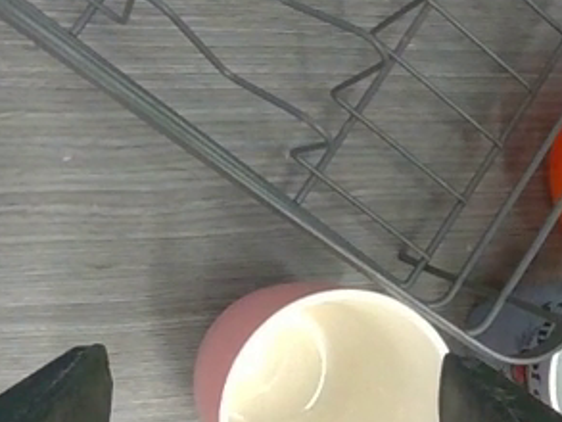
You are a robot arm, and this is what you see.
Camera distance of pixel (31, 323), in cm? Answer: 33.4 centimeters
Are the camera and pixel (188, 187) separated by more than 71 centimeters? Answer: No
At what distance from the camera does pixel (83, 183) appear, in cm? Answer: 34.1 centimeters
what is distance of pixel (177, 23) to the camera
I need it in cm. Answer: 35.2 centimeters
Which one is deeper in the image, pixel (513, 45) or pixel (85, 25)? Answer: Pixel (513, 45)
